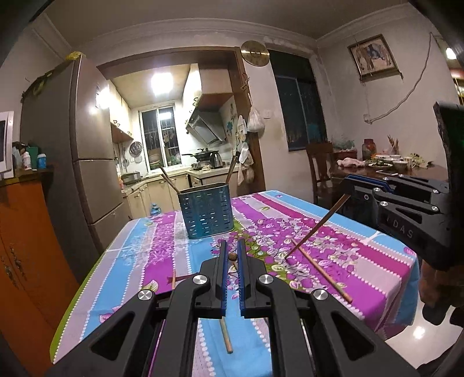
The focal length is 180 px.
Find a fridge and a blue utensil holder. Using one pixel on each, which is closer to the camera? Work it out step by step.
Fridge: pixel (81, 216), depth ≈ 71.2 cm
Blue utensil holder: pixel (205, 206), depth ≈ 50.6 cm
Compare the depths: 50.6 < 71.2
Closer to the camera: blue utensil holder
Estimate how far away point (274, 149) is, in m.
1.77
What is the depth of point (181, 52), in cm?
127.7
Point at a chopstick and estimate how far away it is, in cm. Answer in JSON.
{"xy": [313, 262], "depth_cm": 31.4}
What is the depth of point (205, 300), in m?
0.07
